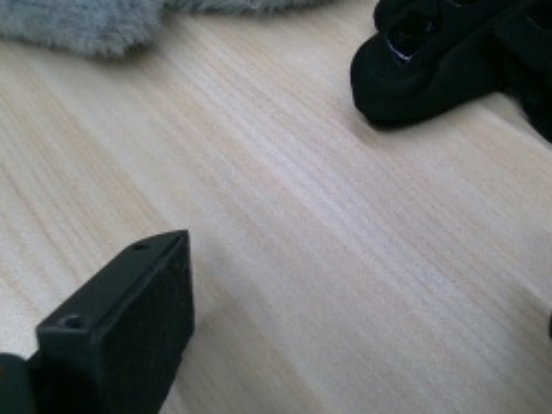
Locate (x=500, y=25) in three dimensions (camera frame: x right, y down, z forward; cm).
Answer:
(6.0, -4.9, 12.3)

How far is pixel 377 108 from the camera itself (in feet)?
0.404

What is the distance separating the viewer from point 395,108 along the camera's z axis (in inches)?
4.81

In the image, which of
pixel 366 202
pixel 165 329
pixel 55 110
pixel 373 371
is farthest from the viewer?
pixel 55 110

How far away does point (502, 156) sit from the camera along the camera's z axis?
0.121m

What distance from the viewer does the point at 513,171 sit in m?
0.118

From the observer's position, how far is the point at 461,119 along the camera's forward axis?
129 mm

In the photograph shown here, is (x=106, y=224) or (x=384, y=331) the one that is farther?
(x=106, y=224)

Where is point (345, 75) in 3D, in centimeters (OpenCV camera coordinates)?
(2.1, -3.9, 14.1)

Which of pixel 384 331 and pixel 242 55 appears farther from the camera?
pixel 242 55

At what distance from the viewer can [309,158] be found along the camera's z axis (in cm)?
12.6

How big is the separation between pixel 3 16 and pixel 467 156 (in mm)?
144

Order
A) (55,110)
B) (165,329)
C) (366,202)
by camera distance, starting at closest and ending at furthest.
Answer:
(165,329) → (366,202) → (55,110)

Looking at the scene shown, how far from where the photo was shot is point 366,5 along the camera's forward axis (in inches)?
6.15

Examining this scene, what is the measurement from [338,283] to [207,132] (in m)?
0.057

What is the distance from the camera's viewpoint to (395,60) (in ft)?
0.407

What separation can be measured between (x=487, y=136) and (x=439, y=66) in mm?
23

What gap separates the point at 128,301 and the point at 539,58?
0.115 m

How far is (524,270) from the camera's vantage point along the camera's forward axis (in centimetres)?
10.5

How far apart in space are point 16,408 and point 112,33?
0.119 metres

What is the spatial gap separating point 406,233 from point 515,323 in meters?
0.032

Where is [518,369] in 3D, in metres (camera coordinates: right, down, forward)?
(0.051, 0.034, 0.094)
